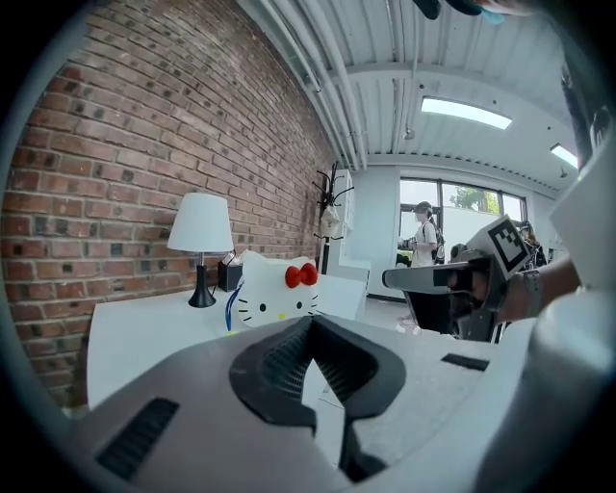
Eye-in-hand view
From the viewpoint of this shot, is pixel column 236, row 267 under 0.3 meters away?
no
From the viewpoint of this shot, is pixel column 322, row 186 under 0.9 meters away?
no
From the viewpoint of this shot, is pixel column 176, row 195 under 0.2 meters away?
no
From the viewpoint of this shot, is pixel column 286, row 317 under 0.2 meters away?
no
From the viewpoint of this shot, is pixel column 298, row 183 under 0.9 meters away?
no
From the viewpoint of this shot, is pixel column 315, row 227 under 0.7 meters away?
no
